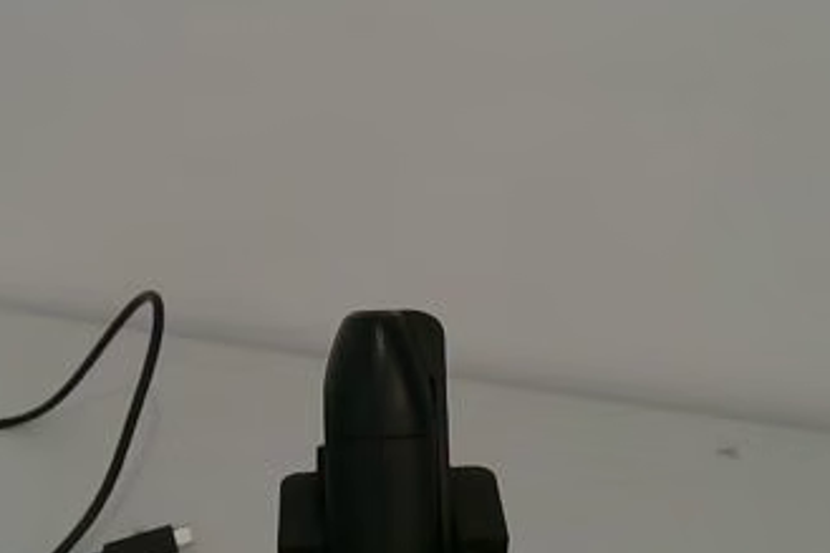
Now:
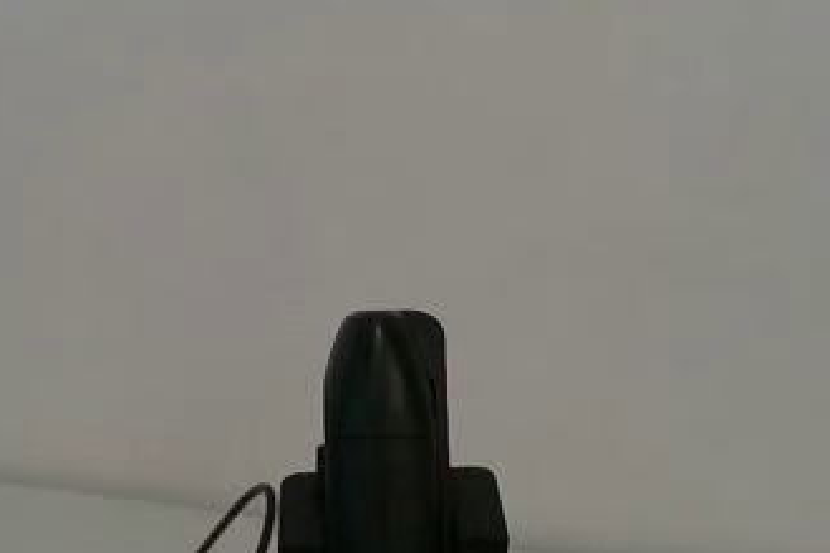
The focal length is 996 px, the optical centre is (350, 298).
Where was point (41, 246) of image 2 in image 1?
out of view
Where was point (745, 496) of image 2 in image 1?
[651, 325]
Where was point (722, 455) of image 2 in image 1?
[631, 283]
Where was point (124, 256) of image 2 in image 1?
[11, 55]
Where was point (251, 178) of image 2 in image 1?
out of view
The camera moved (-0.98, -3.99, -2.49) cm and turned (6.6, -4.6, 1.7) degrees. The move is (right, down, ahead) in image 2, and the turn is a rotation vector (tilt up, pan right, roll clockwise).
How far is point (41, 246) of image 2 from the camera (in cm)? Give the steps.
Same point in image 1: out of view, so can't triangulate
Estimated depth ≈ 60.4 cm
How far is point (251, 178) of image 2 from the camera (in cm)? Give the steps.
Same point in image 1: out of view, so can't triangulate
Estimated depth ≈ 55.8 cm
